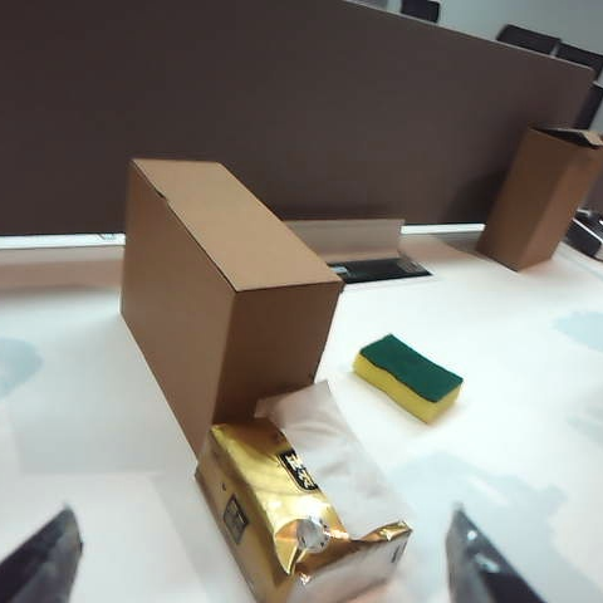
Query: Regarding the picture, is the tissue pack near column 295, row 515 down or up from the box near column 220, row 289?
Result: Down.
Query: in the photo, which way should the gripper shift sideways to get in line with the box near column 220, row 289?
Result: Left.
